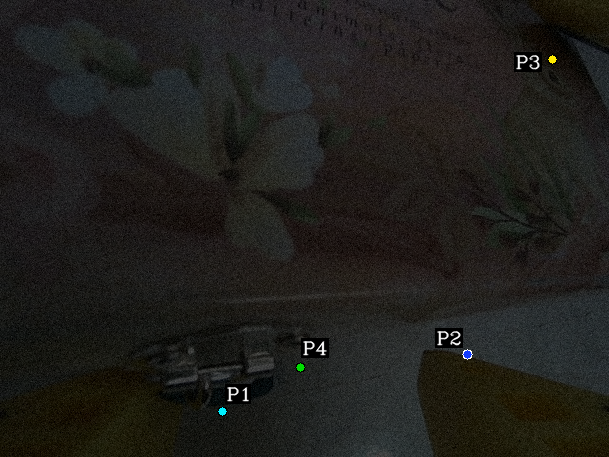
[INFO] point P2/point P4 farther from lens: Point P2
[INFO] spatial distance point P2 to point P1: 0.110 metres
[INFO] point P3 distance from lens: 0.104 metres
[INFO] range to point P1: 0.111 metres
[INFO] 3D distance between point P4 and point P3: 0.121 metres
